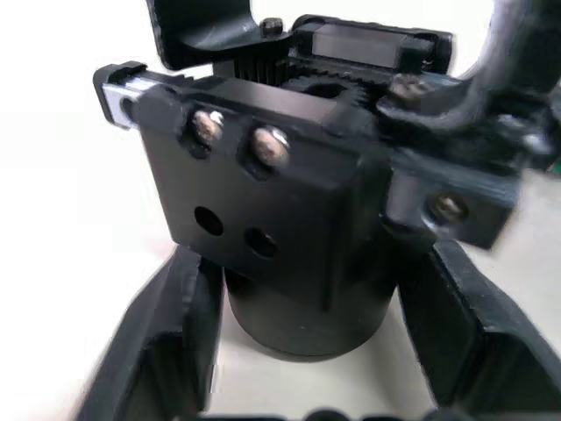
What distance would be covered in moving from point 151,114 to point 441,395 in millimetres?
74

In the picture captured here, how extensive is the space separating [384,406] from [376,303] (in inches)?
1.00

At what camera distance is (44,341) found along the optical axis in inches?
3.51

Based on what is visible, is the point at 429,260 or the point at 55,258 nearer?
the point at 429,260

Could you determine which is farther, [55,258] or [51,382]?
[55,258]

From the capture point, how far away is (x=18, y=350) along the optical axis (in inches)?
3.46

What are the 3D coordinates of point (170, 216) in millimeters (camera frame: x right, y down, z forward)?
(-20, 1, 64)

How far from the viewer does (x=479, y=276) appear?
6.5 cm

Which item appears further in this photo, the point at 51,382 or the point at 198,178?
the point at 51,382

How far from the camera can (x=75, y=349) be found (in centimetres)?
8.7

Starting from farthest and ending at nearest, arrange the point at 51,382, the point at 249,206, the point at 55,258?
the point at 55,258 → the point at 51,382 → the point at 249,206

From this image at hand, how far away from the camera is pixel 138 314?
0.200ft

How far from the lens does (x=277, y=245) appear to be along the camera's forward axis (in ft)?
0.18

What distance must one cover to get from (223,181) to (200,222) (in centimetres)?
1.1

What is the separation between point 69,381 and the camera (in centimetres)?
8.2

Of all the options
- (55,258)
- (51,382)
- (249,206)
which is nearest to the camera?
(249,206)

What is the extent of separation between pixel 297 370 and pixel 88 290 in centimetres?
6.3

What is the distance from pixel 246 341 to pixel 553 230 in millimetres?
104

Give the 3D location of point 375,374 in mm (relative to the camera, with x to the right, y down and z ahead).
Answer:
(23, 40, 82)

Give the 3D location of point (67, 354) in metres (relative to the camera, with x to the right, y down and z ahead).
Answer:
(-0.054, 0.037, 0.087)

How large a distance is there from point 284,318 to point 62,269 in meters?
0.07

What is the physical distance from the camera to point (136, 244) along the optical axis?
0.357 ft

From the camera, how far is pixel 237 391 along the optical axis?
8.1cm
